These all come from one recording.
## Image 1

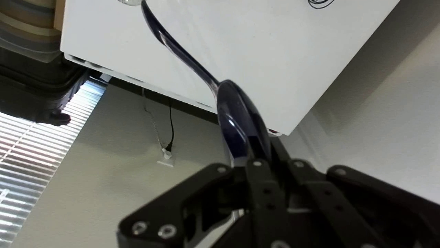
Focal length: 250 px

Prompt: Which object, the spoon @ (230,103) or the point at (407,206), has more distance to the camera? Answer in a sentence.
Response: The spoon @ (230,103) is the more distant one.

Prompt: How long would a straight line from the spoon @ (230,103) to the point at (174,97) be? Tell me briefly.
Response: Close to 50 cm.

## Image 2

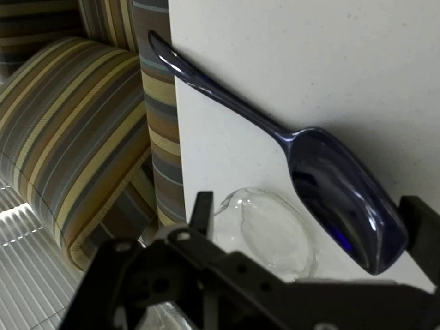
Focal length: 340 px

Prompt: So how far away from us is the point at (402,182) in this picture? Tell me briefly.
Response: Close to 17 cm.

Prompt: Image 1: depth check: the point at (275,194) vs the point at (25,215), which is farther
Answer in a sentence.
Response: The point at (25,215) sits farther back.

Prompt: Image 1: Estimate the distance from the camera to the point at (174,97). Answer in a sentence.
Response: That's 65 cm.

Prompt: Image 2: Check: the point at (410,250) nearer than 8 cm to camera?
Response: no

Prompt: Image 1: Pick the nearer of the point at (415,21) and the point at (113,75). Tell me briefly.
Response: Should be the point at (113,75).

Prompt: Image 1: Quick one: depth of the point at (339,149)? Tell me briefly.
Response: Estimated at 80 cm.

